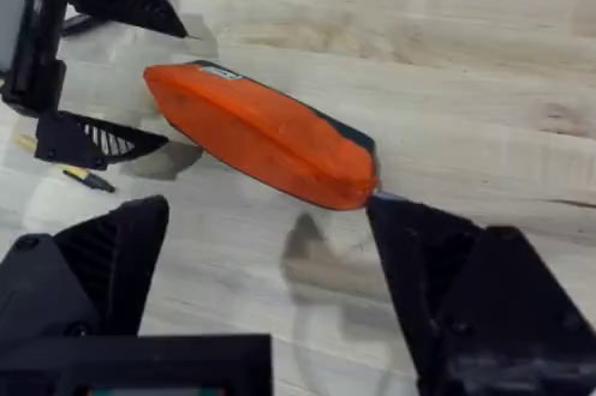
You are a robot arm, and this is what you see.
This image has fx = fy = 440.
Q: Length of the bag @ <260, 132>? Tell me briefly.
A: Taking its longest dimension, the bag @ <260, 132> measures about 22.4cm.
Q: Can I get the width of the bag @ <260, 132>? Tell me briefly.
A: In reality, the bag @ <260, 132> is 8.3cm wide.
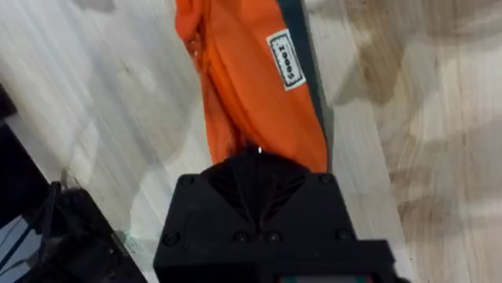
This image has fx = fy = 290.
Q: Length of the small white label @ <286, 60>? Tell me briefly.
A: Taking its longest dimension, the small white label @ <286, 60> measures about 4.0cm.
